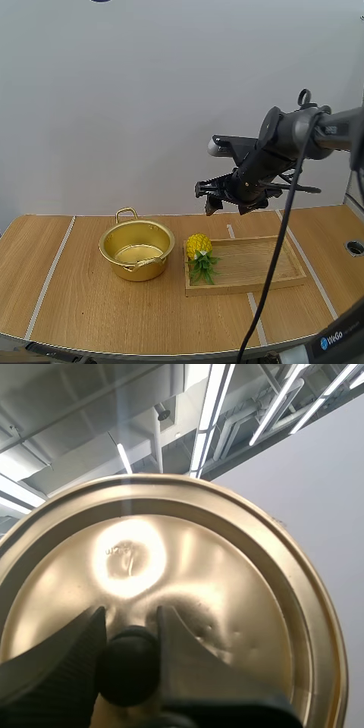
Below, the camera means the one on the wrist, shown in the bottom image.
Q1. Give me the depth of point [46, 403].
A1. Roughly 1.92 meters from the viewpoint.

Q2. Depth of point [86, 429] from the viewer?
A2. Looks like 2.29 meters.

Q3. Distance of point [54, 381] from the lens?
A3. Around 1.81 meters.

